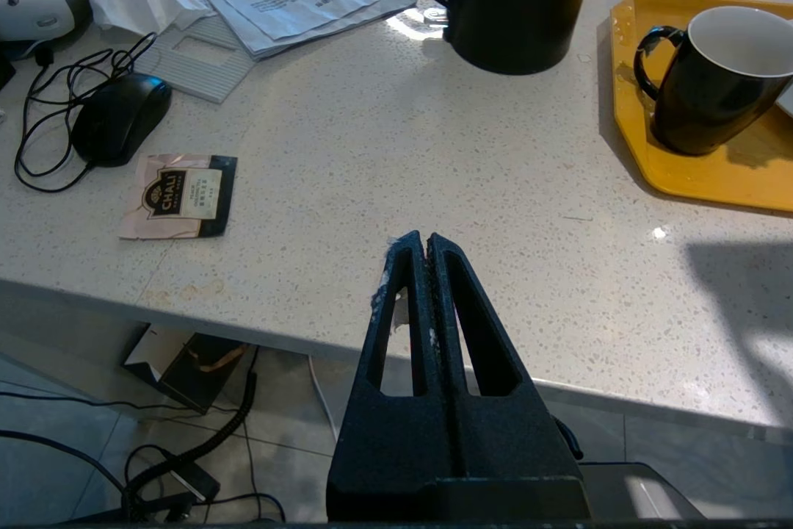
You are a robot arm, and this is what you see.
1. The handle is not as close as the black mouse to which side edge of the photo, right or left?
left
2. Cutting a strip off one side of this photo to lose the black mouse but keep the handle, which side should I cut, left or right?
left
